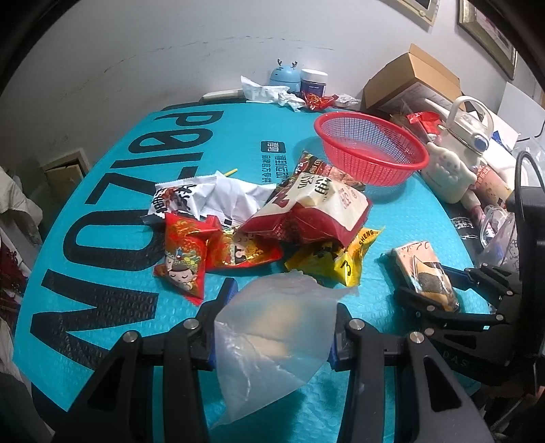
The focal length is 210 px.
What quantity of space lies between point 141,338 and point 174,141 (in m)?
0.35

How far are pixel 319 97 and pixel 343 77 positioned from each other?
0.15 meters

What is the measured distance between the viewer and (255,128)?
0.35m

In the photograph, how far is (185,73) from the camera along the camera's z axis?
43.5cm

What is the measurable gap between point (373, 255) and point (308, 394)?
0.14 meters

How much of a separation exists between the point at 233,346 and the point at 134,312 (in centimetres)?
12.8

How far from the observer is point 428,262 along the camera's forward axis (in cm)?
16.2

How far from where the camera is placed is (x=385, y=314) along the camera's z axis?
15.5 centimetres

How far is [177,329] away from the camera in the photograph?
0.230 ft

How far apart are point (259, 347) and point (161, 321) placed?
0.371 feet

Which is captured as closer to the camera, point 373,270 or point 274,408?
point 274,408

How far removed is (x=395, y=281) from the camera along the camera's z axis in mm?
176

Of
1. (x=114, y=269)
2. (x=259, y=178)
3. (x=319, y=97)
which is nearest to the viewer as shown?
(x=114, y=269)

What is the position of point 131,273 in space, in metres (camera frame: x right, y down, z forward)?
(-0.132, 0.040, 0.164)

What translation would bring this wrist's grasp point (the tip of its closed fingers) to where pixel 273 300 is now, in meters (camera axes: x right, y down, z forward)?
(0.001, -0.005, -0.043)

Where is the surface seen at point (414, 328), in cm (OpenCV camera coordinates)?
(13.0, 8.9, 14.4)

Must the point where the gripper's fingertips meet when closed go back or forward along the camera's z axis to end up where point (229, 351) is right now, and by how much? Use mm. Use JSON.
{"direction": "back", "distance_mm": 63}

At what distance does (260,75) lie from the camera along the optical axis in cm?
47.0

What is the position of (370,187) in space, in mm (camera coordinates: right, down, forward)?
(137, -60, 265)

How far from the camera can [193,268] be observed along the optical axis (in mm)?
150

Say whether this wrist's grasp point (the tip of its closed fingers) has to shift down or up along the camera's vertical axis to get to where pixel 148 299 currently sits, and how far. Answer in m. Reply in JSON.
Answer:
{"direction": "down", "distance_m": 0.024}

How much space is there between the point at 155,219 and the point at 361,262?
0.629 feet

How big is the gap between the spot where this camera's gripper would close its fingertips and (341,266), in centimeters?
5.2

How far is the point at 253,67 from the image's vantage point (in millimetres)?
449

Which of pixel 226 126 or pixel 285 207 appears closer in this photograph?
pixel 285 207

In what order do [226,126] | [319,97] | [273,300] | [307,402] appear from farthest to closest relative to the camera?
[319,97]
[226,126]
[307,402]
[273,300]

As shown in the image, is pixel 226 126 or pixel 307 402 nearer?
pixel 307 402
